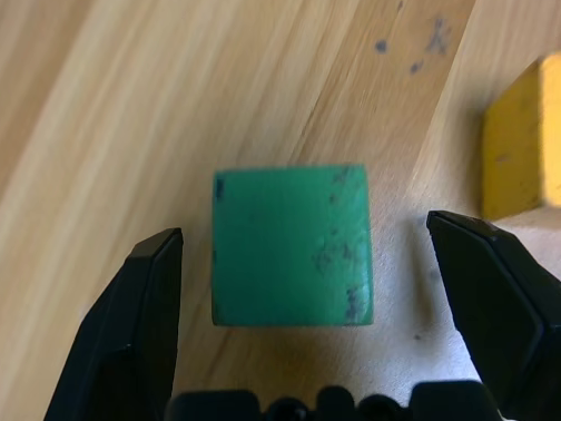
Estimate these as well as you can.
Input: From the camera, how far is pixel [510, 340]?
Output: approximately 0.088 meters
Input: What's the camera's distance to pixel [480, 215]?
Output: approximately 0.146 meters
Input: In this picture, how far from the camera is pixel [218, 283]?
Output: approximately 0.102 meters
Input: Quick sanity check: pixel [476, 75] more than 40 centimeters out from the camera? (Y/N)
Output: N
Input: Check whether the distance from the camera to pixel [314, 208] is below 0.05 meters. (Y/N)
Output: N
